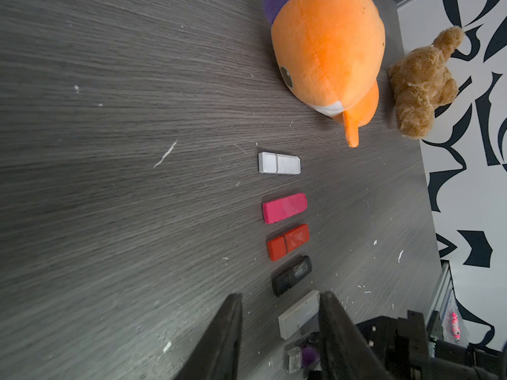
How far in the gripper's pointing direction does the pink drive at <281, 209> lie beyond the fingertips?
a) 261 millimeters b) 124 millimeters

b)

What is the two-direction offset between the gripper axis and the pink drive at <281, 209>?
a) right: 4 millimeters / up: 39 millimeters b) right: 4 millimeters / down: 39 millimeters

b)

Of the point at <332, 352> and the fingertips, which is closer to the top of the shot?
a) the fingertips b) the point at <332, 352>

a)

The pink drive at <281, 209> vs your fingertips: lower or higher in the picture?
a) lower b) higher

b)

